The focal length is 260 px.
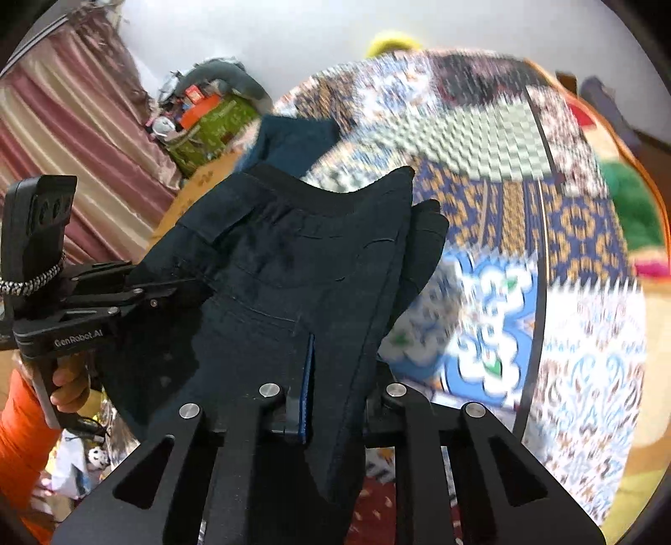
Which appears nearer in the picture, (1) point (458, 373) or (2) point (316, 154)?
(1) point (458, 373)

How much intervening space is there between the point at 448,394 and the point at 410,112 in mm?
478

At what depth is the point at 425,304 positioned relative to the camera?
20.0 cm

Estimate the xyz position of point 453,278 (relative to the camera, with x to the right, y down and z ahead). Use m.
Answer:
(0.107, 0.000, 0.206)

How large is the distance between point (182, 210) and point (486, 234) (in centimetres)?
84.3

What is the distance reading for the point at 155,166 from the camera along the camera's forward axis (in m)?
1.420

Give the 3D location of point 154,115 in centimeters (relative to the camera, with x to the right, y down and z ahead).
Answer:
(-126.4, -118.6, 129.1)

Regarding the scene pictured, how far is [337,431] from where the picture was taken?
0.227ft

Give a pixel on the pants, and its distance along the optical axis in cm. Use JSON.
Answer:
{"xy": [294, 260], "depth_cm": 16.3}

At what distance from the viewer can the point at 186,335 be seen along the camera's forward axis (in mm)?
147

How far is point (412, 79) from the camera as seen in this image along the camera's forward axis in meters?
0.423

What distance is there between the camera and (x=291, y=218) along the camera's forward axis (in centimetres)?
18.2

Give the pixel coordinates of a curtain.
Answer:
[63,147]

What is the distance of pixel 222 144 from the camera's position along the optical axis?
4.281ft

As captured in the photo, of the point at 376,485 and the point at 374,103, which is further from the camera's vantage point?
the point at 374,103

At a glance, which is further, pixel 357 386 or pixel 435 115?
pixel 435 115

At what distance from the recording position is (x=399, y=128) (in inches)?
13.29

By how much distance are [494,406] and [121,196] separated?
1.897 metres

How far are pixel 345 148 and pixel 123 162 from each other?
5.671 feet
